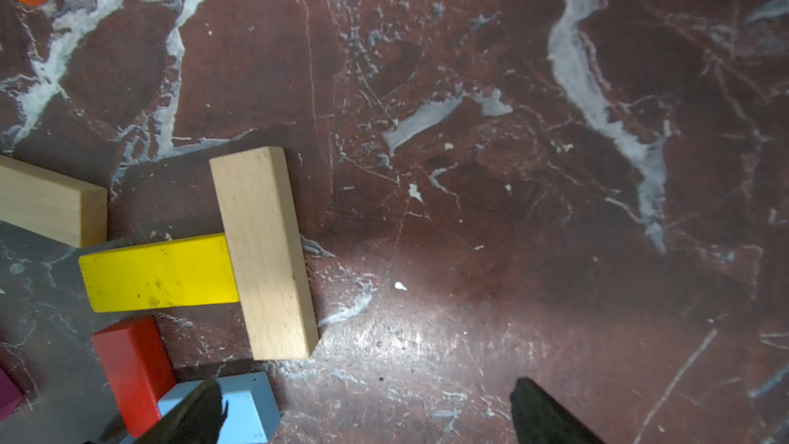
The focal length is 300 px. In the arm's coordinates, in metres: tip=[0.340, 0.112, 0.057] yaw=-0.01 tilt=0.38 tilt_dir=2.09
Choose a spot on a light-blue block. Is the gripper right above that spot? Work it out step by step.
Light-blue block: at (254, 416)
Where the gripper would land: (386, 325)
Gap right in the image ≈ -0.064 m
Gap up in the image ≈ -0.046 m
Image right, in the arm's axes = (cos(yaw), sin(yaw)) = (cos(-0.01), sin(-0.01)) = (1.000, -0.010)
Image up, in the arm's axes = (-sin(yaw), cos(yaw)) = (0.010, 1.000)
Move = gap right × image right + gap up × image up = -0.064 × (1.000, -0.010) + (-0.046) × (0.010, 1.000) = (-0.064, -0.045) m
Target = tip + move = (0.340, 0.112) + (-0.064, -0.045) = (0.276, 0.067) m
Distance to move = √((-0.064)² + (-0.045)²) = 0.078 m
Lined up (within 0.02 m)? 0.078 ≥ 0.02, so no
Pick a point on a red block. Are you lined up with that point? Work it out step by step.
Red block: at (128, 343)
Where the gripper would land: (386, 325)
Gap right in the image ≈ -0.136 m
Gap up in the image ≈ -0.017 m
Image right, in the arm's axes = (cos(yaw), sin(yaw)) = (cos(-0.01), sin(-0.01)) = (1.000, -0.010)
Image up, in the arm's axes = (-sin(yaw), cos(yaw)) = (0.010, 1.000)
Move = gap right × image right + gap up × image up = -0.136 × (1.000, -0.010) + (-0.017) × (0.010, 1.000) = (-0.136, -0.016) m
Target = tip + move = (0.340, 0.112) + (-0.136, -0.016) = (0.204, 0.096) m
Distance to move = √((-0.136)² + (-0.016)²) = 0.137 m
Lined up (within 0.02 m)? 0.137 ≥ 0.02, so no
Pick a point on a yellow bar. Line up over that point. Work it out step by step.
Yellow bar: at (181, 272)
Where the gripper would land: (386, 325)
Gap right in the image ≈ -0.098 m
Gap up in the image ≈ 0.022 m
Image right, in the arm's axes = (cos(yaw), sin(yaw)) = (cos(-0.01), sin(-0.01)) = (1.000, -0.010)
Image up, in the arm's axes = (-sin(yaw), cos(yaw)) = (0.010, 1.000)
Move = gap right × image right + gap up × image up = -0.098 × (1.000, -0.010) + 0.022 × (0.010, 1.000) = (-0.098, 0.023) m
Target = tip + move = (0.340, 0.112) + (-0.098, 0.023) = (0.242, 0.135) m
Distance to move = √((-0.098)² + 0.023²) = 0.101 m
Lined up to begin with (within 0.02 m)? 0.101 ≥ 0.02, so no
